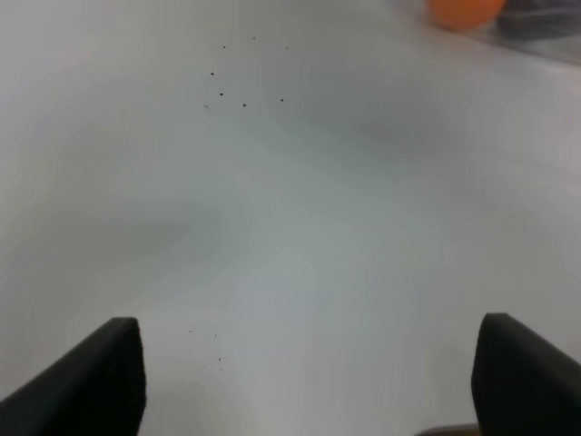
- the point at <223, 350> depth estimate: 40.1 cm
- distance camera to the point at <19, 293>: 40.5 cm
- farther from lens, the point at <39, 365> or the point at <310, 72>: the point at <310, 72>
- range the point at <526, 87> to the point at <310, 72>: 19.7 cm
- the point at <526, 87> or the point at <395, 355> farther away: the point at <526, 87>
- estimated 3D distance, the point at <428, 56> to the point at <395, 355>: 27.3 cm
